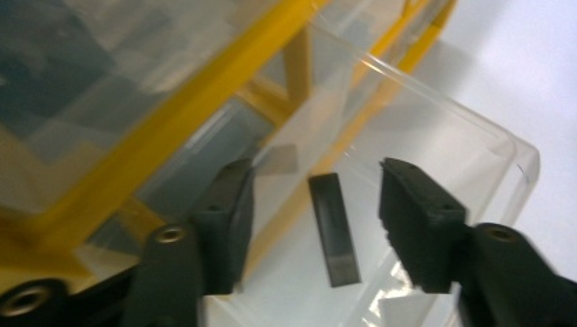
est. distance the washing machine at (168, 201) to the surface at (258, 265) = can't see any washing machine
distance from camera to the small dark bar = 16 centimetres
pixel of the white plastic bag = can't see any white plastic bag
